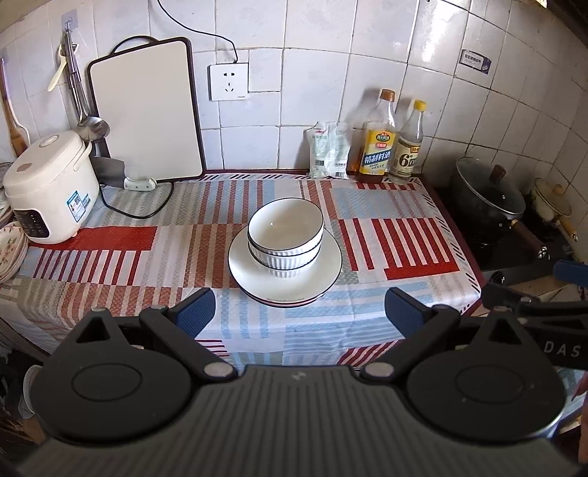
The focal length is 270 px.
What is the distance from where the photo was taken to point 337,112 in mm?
638

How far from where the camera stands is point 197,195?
64.1 centimetres

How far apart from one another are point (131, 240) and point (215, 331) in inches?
11.36

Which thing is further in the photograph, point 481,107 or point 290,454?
point 481,107

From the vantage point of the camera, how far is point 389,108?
59.0 cm

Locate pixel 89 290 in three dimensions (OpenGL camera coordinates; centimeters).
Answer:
(-42.2, -12.7, -43.1)

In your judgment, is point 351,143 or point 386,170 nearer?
point 351,143

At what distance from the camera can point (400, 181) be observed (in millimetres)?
735

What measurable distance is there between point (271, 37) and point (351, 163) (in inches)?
15.75

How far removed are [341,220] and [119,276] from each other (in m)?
0.496

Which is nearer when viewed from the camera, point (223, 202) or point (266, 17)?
point (266, 17)

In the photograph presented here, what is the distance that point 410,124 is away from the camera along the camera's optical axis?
0.631 metres

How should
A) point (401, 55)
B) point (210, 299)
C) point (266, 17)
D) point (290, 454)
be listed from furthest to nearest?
point (401, 55) → point (266, 17) → point (210, 299) → point (290, 454)

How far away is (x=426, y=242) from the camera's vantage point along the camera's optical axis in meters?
0.592

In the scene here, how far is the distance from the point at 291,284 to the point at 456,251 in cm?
41.8

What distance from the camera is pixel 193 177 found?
671mm

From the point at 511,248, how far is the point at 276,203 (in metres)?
0.745

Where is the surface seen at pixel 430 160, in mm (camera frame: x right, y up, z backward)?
(411, 211, -767)

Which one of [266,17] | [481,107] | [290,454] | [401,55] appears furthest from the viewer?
[481,107]

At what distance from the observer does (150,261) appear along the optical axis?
0.499m

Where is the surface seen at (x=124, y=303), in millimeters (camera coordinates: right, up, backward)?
(-324, -142, -429)

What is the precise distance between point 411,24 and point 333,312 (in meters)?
0.651

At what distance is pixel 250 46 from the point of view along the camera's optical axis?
493 mm
